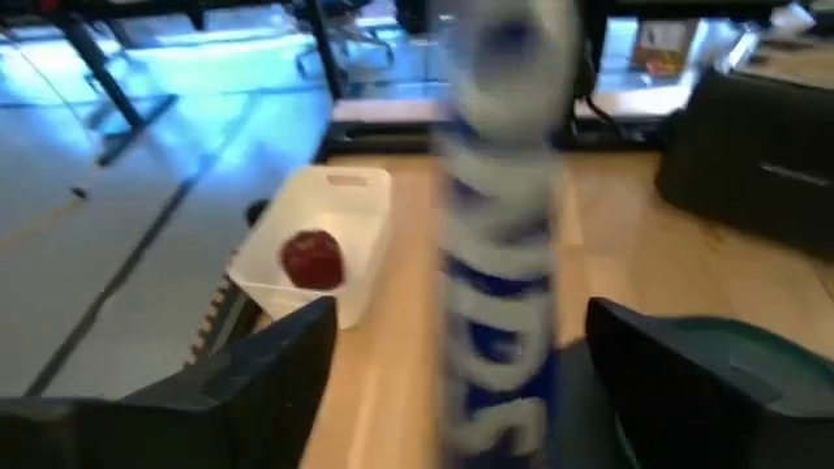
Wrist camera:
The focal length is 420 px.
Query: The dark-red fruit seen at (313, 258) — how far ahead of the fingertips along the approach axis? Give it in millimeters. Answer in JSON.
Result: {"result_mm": 320}
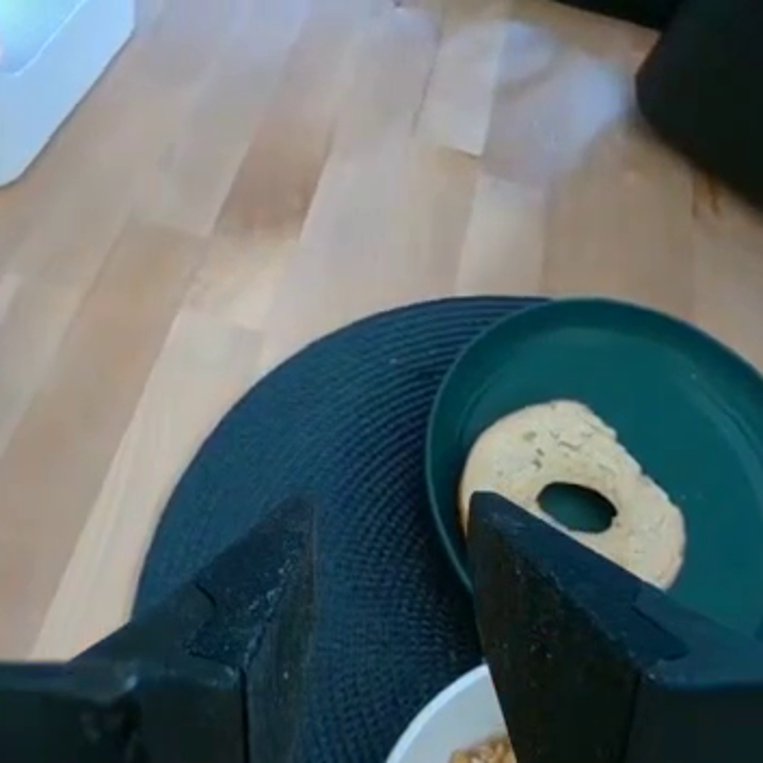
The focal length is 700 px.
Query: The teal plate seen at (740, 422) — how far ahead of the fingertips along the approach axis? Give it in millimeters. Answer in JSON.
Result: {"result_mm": 232}
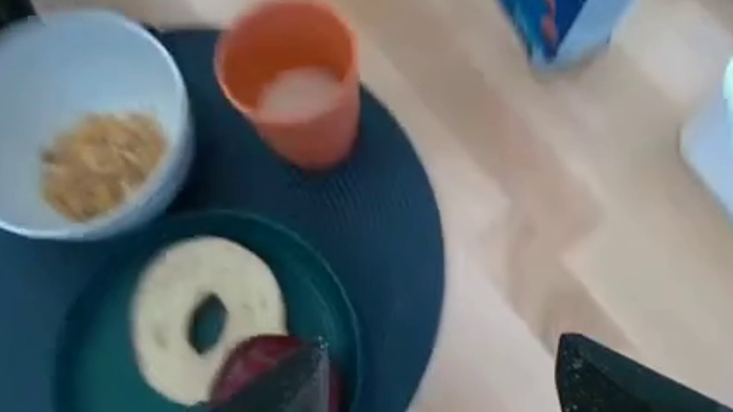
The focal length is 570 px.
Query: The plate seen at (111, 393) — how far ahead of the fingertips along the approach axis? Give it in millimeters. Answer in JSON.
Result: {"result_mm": 227}
